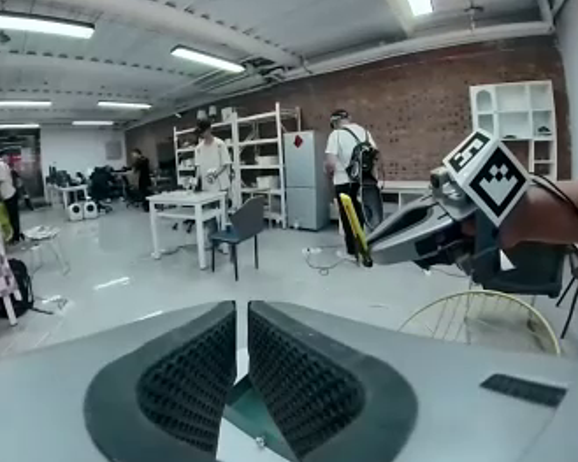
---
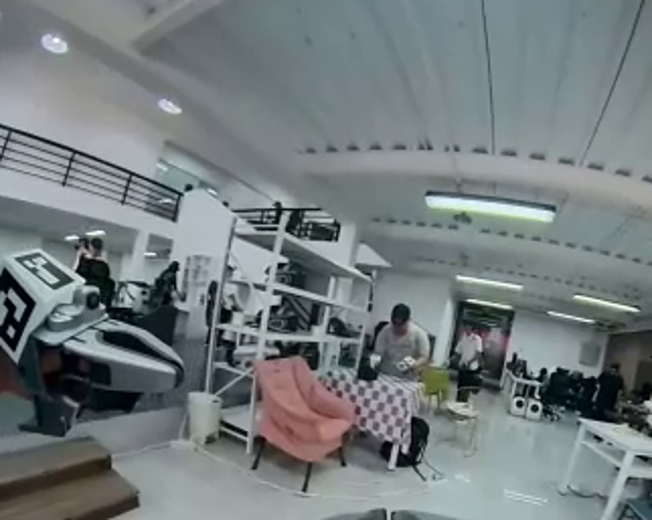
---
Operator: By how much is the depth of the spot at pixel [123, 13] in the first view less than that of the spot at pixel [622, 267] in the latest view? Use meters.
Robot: 1.89 m.
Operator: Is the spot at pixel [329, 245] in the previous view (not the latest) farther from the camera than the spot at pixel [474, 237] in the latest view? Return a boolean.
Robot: False
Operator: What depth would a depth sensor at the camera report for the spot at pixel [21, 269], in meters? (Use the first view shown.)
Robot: 1.88 m.
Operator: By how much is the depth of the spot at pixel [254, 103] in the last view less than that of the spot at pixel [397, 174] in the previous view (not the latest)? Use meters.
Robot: 1.24 m.
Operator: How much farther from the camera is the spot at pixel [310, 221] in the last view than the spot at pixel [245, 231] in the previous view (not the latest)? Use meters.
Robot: 7.46 m.
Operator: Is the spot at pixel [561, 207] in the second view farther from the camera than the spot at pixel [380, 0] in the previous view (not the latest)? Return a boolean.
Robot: True
